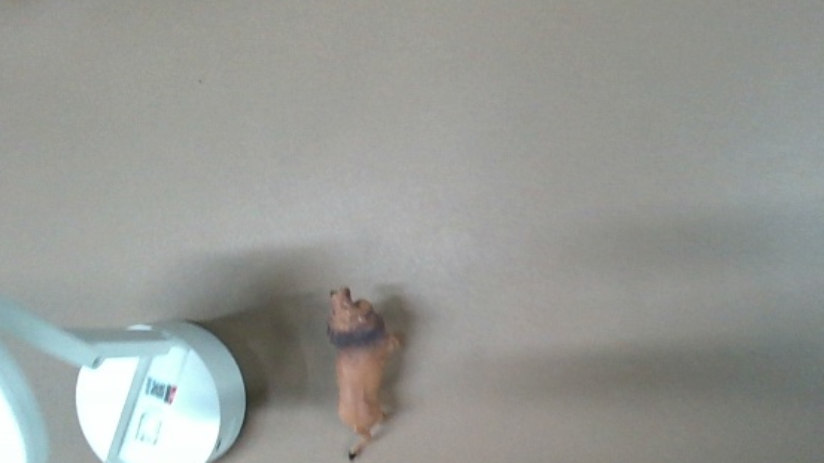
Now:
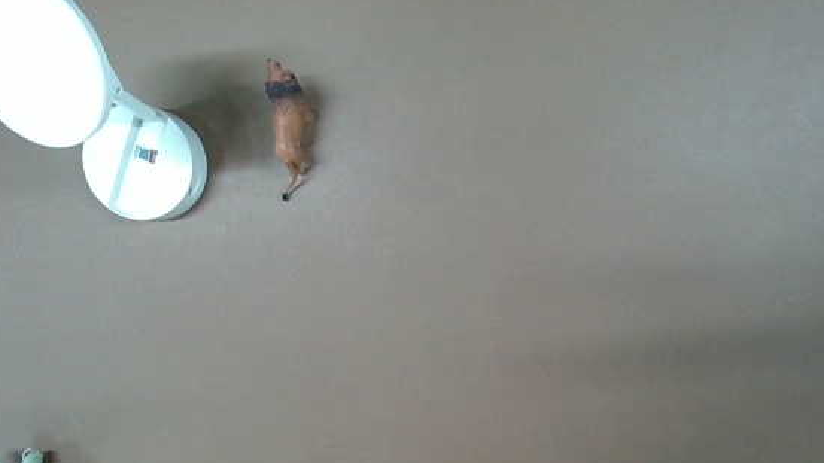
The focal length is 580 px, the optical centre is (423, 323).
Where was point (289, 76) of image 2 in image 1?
[364, 313]
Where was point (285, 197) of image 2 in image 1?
[350, 455]
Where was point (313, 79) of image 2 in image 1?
[401, 289]
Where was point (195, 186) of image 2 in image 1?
[225, 439]
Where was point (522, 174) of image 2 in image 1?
[725, 447]
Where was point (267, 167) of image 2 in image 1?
[326, 409]
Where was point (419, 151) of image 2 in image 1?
[558, 401]
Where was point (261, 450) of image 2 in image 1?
out of view
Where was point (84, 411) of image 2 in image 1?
out of view
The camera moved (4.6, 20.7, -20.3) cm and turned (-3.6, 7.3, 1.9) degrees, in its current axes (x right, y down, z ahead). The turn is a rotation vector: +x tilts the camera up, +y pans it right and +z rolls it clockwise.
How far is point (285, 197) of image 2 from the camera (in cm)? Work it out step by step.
In image 1: (350, 455)
Lens distortion: small
Without the rotation = (350, 455) rotated by (3.6, -7.3, -1.9) degrees = (279, 423)
Disparity in y = 423 - 197 = 226 px
Pixels from centre = 423 - 323 = 100 px
Depth = (focal length * move down - pixels from centre * move ahead) / disparity = (580 * 20.7 - 100 * (-20.3)) / 226 = (12006 - (-2030)) / 226 = 14036 / 226 = 62.1 cm
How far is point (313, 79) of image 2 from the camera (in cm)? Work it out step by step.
In image 1: (401, 289)
Lens distortion: small
Without the rotation = (401, 289) rotated by (3.6, -7.3, -1.9) degrees = (324, 254)
Disparity in y = 254 - 79 = 175 px
Pixels from centre = 254 - 323 = -69 px
Depth = (focal length * move down - pixels from centre * move ahead) / disparity = (580 * 20.7 - (-69) * (-20.3)) / 175 = (12006 - 1400.7) / 175 = 10605.3 / 175 = 60.6 cm
